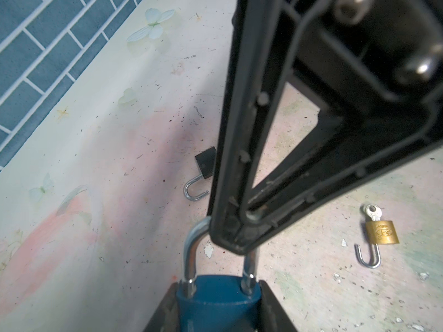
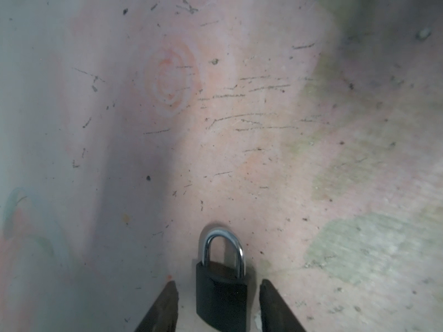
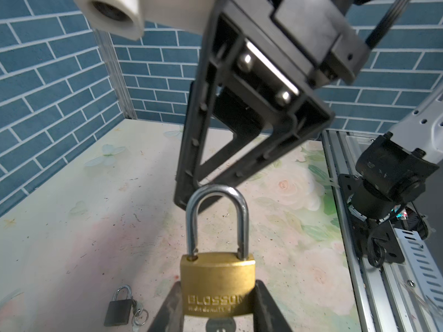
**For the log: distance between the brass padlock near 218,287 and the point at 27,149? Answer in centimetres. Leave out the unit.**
62.1

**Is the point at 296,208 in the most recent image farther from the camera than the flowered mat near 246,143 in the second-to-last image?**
Yes

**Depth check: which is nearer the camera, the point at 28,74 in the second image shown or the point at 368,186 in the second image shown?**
point at 368,186 in the second image shown

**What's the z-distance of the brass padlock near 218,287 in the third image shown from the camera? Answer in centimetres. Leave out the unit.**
8.1

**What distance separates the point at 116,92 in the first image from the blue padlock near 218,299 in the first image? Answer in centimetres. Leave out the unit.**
38.0

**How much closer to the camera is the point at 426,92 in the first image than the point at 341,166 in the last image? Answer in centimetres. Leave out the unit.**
44.8

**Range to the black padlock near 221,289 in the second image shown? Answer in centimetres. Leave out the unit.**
9.3

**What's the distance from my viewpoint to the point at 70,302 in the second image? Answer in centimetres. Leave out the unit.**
14.4

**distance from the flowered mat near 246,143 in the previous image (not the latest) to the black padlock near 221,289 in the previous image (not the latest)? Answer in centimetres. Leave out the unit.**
7.3

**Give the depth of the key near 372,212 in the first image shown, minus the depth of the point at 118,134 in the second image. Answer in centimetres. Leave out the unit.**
6.1

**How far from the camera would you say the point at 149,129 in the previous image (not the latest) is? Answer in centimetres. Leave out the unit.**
11.7

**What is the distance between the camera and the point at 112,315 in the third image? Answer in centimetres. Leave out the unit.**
25.0

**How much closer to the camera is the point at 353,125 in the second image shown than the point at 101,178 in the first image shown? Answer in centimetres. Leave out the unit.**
18.7

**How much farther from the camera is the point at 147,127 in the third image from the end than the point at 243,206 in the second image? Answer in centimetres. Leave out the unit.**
19.8

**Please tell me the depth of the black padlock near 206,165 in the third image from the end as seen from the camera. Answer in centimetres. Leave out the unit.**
23.5

